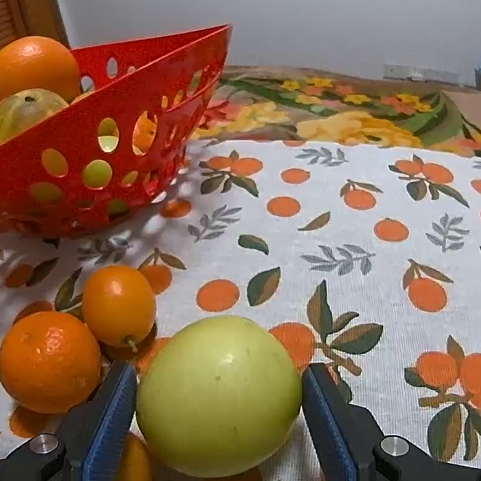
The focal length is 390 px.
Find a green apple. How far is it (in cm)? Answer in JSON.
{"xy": [219, 394], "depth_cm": 10.0}
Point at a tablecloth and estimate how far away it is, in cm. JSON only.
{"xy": [416, 245], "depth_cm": 19.2}
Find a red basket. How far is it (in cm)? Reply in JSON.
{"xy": [78, 157], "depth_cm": 16.1}
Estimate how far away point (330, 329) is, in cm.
16.5
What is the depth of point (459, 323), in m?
0.153
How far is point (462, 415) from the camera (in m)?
0.123
